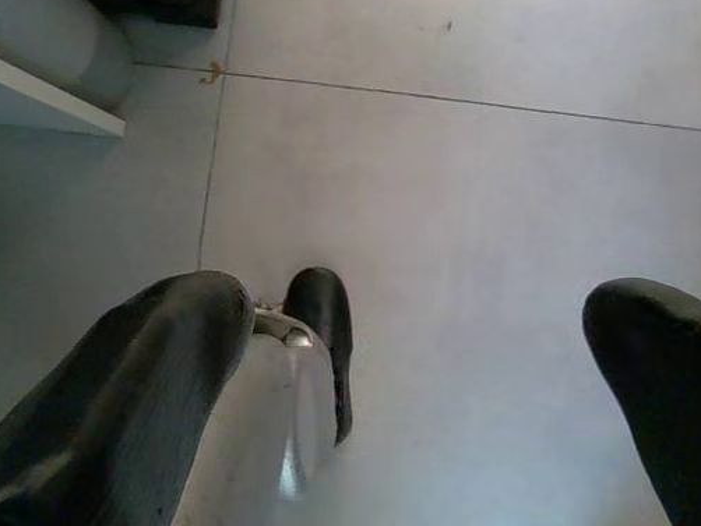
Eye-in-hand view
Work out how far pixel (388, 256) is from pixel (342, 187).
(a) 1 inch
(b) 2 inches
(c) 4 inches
c
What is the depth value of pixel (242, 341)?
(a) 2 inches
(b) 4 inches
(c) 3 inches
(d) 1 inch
b
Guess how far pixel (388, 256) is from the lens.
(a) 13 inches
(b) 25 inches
b
